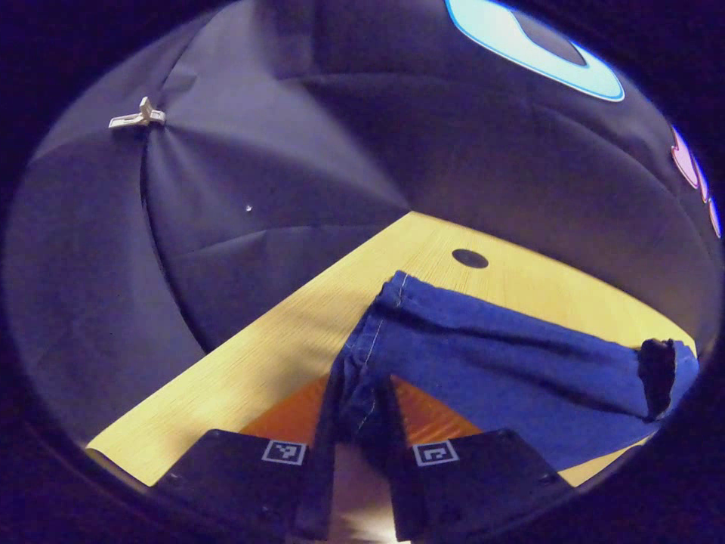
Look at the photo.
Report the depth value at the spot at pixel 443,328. That's 190 mm.
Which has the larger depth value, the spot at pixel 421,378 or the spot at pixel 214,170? My answer is the spot at pixel 214,170.
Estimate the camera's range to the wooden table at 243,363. It's 160 mm away.
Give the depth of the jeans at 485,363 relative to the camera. It's 160 mm away.
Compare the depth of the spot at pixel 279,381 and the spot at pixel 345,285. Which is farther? The spot at pixel 345,285.
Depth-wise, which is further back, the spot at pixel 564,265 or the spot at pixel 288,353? I'd go with the spot at pixel 564,265.
